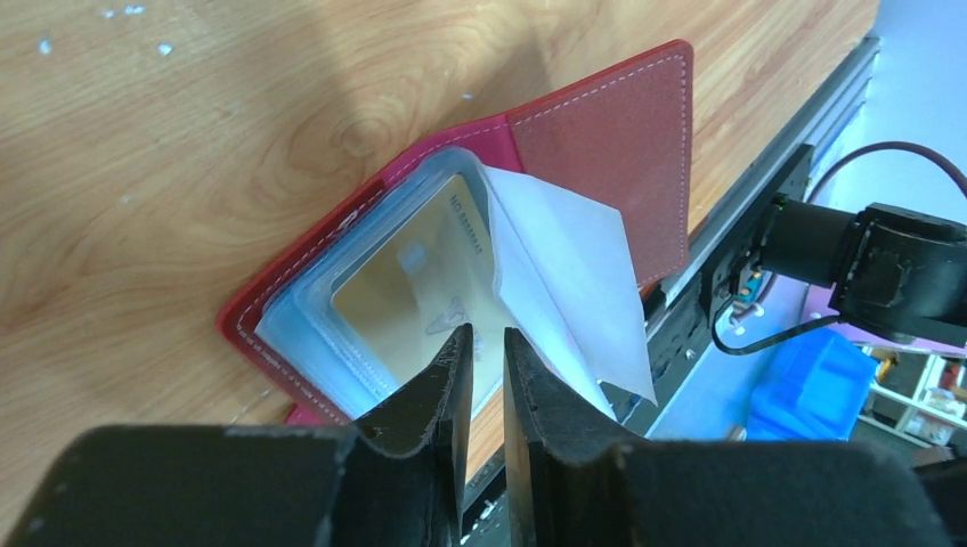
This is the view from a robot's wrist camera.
Should you shift left or right to be lined up with the red cover at column 599, row 137?
Answer:
right
Along the tool's pointing axis, how far past the tip is the red cover at column 599, row 137 (inches)? Round it.
Answer:
2
